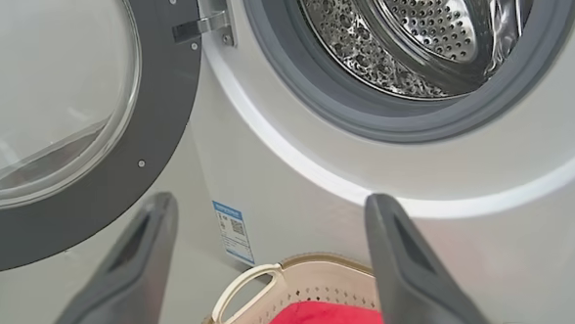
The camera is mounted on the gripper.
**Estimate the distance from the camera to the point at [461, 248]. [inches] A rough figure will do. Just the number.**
20

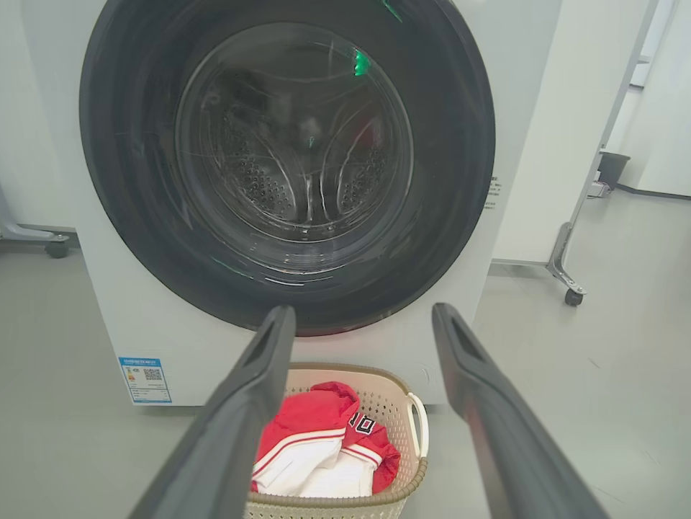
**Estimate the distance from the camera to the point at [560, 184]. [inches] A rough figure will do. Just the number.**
44

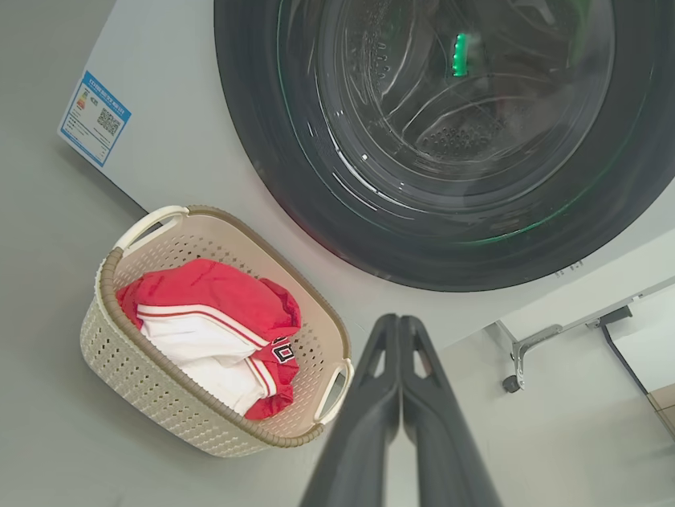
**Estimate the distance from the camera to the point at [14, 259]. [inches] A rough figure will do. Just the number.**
17

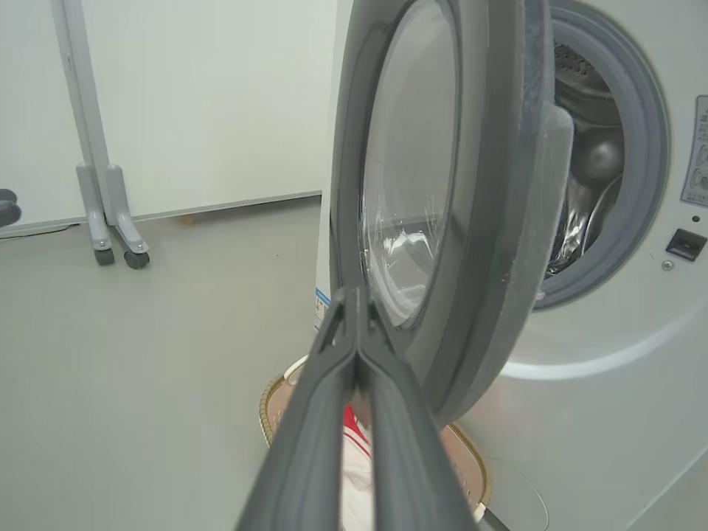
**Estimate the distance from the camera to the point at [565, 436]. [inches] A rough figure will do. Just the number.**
16

